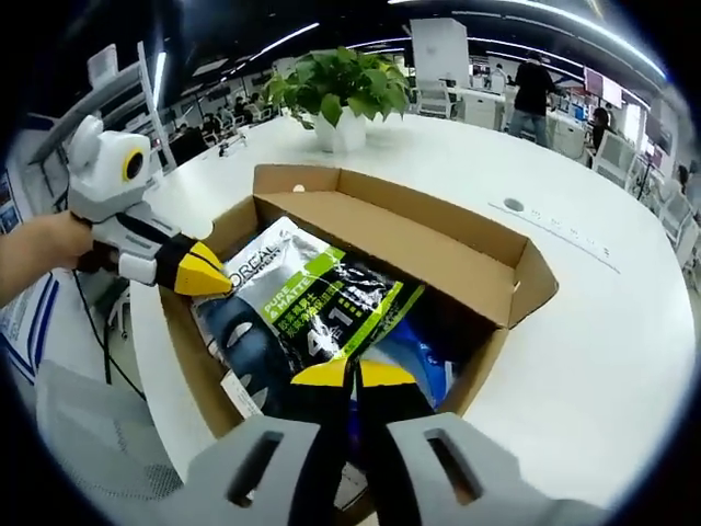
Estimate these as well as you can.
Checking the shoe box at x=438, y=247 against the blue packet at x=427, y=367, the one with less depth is the blue packet.
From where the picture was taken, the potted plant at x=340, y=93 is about 43 cm away.
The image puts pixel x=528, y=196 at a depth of 34 cm.
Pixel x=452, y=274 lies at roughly 16 cm from the camera.
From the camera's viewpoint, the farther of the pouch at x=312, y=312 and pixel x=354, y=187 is pixel x=354, y=187.
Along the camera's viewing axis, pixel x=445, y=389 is 12 cm out.
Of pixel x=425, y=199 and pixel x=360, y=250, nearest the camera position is pixel x=360, y=250.
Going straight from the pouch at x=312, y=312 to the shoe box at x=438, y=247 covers 14 cm.
